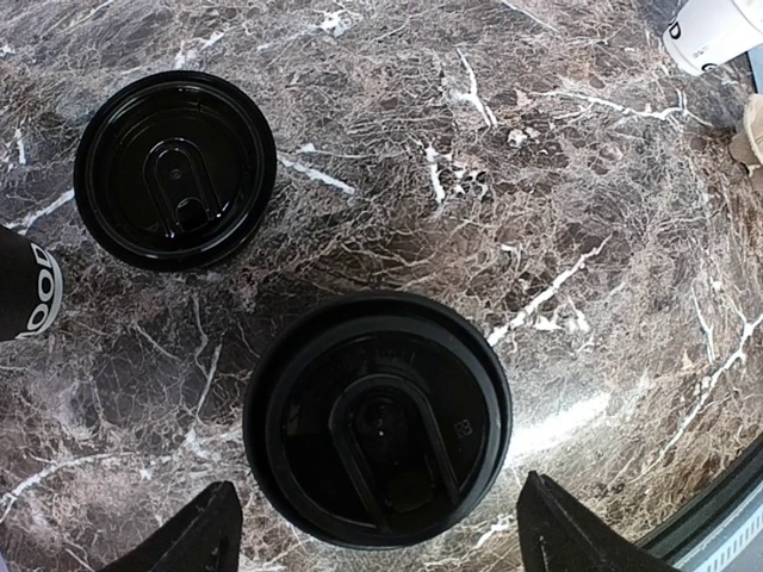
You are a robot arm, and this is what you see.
Q: If a detector's box slid from the black lid at [175, 163] onto the cup at [30, 273] by mistake, did it slide left or right?
A: Left.
Q: If someone named the wrong side of the black lid at [175, 163] for the cup at [30, 273] from the camera's view, which side would a correction say: left or right?
A: Left.
